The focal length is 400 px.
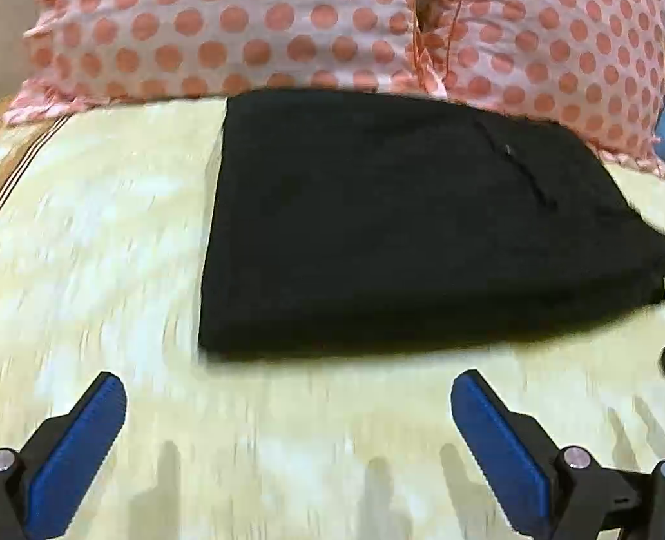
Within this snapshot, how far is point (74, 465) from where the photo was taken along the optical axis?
68 mm

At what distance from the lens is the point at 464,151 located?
27.7 cm

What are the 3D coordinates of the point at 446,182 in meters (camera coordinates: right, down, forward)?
(0.074, -0.056, 0.244)

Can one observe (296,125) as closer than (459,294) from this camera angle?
No

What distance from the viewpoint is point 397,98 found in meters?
0.306

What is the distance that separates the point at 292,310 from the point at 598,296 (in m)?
0.176

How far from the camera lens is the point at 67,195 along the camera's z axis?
22.6 centimetres

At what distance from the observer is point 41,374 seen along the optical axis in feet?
0.444

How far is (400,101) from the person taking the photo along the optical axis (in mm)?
304

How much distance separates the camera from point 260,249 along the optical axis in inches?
7.02

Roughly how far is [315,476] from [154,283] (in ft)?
0.397

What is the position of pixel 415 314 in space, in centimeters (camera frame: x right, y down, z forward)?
(3.6, 1.9, 16.6)

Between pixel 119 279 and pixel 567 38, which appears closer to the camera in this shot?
pixel 119 279

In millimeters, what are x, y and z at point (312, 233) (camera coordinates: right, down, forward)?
(-10, -18, 190)

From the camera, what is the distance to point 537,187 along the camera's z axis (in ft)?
0.845

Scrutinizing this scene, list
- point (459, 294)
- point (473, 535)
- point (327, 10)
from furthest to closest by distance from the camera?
point (327, 10)
point (459, 294)
point (473, 535)

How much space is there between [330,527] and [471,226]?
0.168 m

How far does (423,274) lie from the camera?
0.173m

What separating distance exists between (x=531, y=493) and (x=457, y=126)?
11.74 inches

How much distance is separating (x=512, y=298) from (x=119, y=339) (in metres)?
0.183

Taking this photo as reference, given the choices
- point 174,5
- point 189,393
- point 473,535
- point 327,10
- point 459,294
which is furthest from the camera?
point 327,10

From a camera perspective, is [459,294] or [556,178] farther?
[556,178]

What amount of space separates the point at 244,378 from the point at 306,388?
26mm
